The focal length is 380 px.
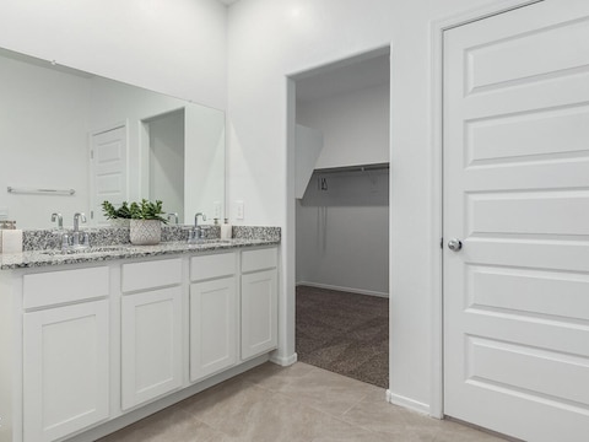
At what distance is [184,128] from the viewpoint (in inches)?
110

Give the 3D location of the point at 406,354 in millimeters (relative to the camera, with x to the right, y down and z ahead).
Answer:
(638, 756, 2160)

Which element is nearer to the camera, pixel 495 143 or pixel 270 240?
pixel 495 143

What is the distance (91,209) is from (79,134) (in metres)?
0.44

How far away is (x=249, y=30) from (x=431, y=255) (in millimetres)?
2149

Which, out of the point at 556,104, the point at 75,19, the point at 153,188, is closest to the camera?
the point at 556,104

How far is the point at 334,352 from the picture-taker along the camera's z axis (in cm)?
299

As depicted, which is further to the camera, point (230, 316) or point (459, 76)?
point (230, 316)

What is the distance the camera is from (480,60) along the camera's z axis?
6.18 ft

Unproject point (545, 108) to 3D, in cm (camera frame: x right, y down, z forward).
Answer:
(113, -51, 171)

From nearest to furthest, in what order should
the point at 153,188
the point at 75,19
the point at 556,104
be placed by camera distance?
the point at 556,104 < the point at 75,19 < the point at 153,188

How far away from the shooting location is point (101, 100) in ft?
7.60

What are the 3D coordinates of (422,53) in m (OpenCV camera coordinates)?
(0.70, -0.91, 2.07)

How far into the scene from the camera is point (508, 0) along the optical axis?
1794mm

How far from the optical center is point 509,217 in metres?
1.81

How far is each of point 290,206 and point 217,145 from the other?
80 cm

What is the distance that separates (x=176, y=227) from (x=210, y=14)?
165 cm

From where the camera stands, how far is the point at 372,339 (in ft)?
10.9

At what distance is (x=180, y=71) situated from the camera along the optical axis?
2.74 meters

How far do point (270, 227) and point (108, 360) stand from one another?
1.34 m

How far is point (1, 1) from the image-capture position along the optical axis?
1.91 meters

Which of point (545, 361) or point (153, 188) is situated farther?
point (153, 188)

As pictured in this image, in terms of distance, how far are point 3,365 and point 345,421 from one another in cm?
159
